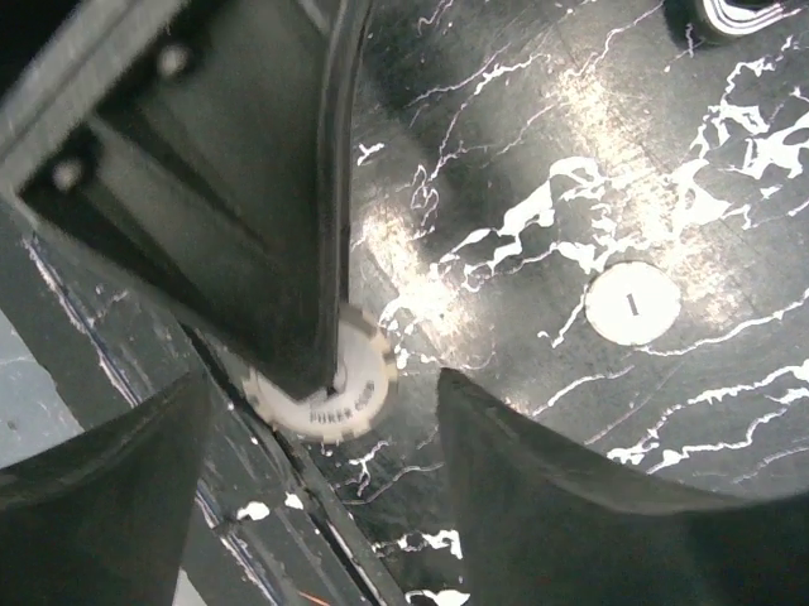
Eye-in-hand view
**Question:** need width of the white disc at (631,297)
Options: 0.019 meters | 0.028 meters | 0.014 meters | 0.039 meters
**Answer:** 0.039 meters

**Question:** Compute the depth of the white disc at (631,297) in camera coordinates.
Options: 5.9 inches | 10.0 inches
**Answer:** 10.0 inches

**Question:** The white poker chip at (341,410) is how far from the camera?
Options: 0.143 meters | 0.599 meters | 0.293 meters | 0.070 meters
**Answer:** 0.143 meters

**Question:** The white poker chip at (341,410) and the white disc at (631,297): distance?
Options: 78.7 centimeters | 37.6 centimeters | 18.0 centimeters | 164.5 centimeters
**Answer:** 18.0 centimeters

